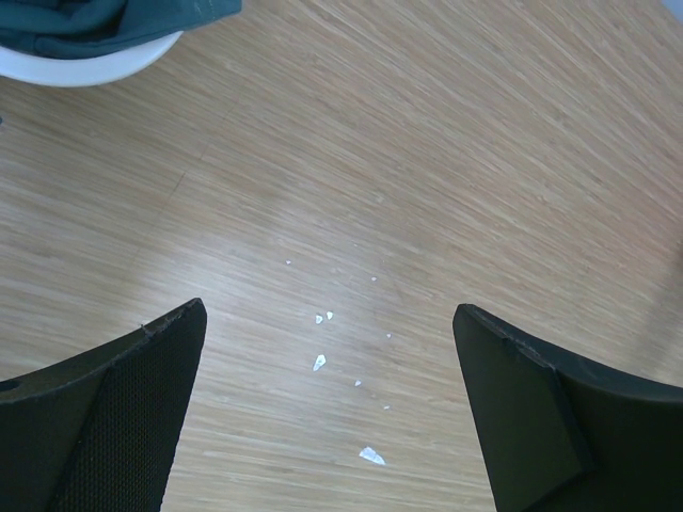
How far away from the viewer does point (541, 156) sit? 42.3 cm
If you measured from the camera, would point (460, 483) or point (36, 307) be closer? point (36, 307)
Guess how far point (126, 418) is from the lens. 9.1 cm
Which is farther away in this picture, point (301, 124) or point (46, 19)? point (301, 124)
